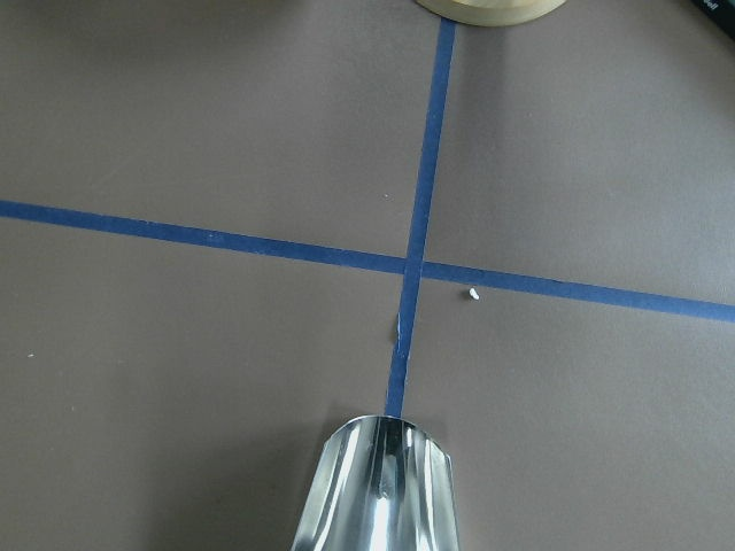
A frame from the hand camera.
**How far is the point at (698, 364) from where the picture was taken?
A. 57.8 cm B. 31.9 cm**
B.

**Taking 60 cm as the threshold, is the point at (464, 439) beyond it from the camera?
A. Yes B. No**
B.

**Checking: how far is the point at (510, 520) from my camera right now?
A. 118.1 cm B. 30.9 cm C. 60.4 cm D. 15.8 cm**
B.

**How much is the distance from the point at (464, 439) to the point at (428, 80)?
A. 21.8 cm B. 45.9 cm**
A.

**What depth would a depth sensor at the camera report for the point at (546, 342)?
A. 86.0 cm B. 31.8 cm C. 52.3 cm D. 141.5 cm**
B.

**Give me the depth of the point at (428, 80).
A. 32.8 cm B. 54.2 cm**
A.

**Report the depth value at the point at (594, 514).
A. 52.3 cm B. 18.4 cm C. 31.1 cm**
C.

